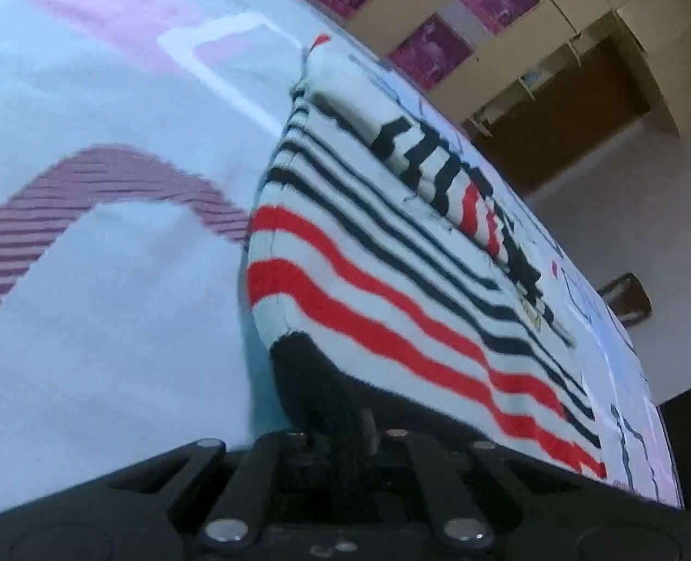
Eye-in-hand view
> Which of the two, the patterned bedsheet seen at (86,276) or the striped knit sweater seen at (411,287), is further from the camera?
The striped knit sweater.
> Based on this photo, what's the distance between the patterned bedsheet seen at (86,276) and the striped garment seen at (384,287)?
Roughly 147 mm.
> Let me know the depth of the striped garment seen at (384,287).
Roughly 213 mm.
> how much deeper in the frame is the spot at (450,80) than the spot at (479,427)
Roughly 2314 mm.
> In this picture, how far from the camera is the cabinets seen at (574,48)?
Roughly 2353 mm.
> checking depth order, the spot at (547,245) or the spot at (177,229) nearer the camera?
The spot at (177,229).
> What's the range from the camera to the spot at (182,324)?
Roughly 121 mm.
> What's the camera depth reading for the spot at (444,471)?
Roughly 78 mm.
